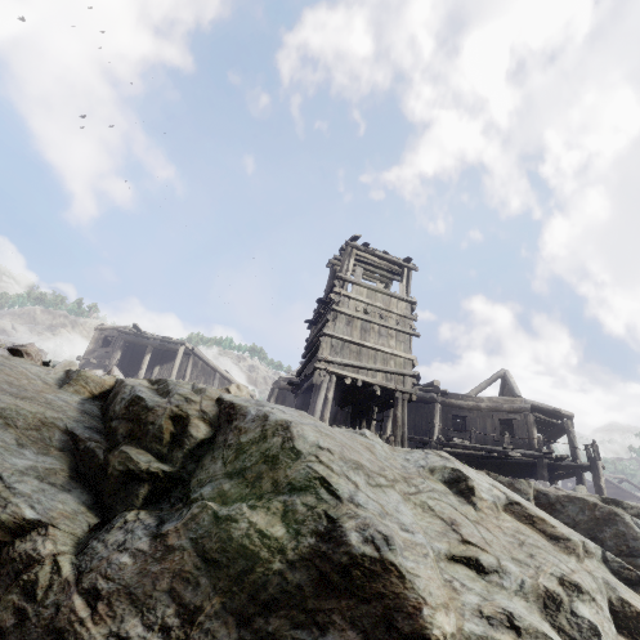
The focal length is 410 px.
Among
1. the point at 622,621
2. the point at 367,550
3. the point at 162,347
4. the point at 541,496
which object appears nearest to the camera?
the point at 367,550

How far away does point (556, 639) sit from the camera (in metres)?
4.14

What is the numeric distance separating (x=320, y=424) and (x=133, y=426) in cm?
244

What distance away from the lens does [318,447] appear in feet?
14.3

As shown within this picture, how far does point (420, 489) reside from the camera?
5511 mm

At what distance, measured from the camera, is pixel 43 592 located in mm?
3845

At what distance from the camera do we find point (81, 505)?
15.6ft

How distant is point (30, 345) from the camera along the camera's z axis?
24.3 feet

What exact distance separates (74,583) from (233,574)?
1554 mm

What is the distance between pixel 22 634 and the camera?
3.62 metres

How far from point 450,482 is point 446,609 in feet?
10.2

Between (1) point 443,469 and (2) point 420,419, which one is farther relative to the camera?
(2) point 420,419

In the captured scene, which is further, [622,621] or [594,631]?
[622,621]

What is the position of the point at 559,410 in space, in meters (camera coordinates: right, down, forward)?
(12.44, 4.73, 20.31)

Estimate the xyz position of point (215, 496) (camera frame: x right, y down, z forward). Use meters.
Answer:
(-1.09, 1.89, 4.36)

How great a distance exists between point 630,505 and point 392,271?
11.9 metres

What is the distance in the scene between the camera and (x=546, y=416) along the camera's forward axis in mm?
21710

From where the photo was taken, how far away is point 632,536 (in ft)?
25.5

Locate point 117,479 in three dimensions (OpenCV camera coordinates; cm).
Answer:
(-235, 190, 491)

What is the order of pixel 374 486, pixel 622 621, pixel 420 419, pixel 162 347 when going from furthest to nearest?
pixel 162 347 > pixel 420 419 > pixel 622 621 > pixel 374 486

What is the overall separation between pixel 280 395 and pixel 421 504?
20036mm

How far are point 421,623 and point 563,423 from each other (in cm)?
2128

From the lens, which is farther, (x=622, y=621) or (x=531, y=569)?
(x=622, y=621)
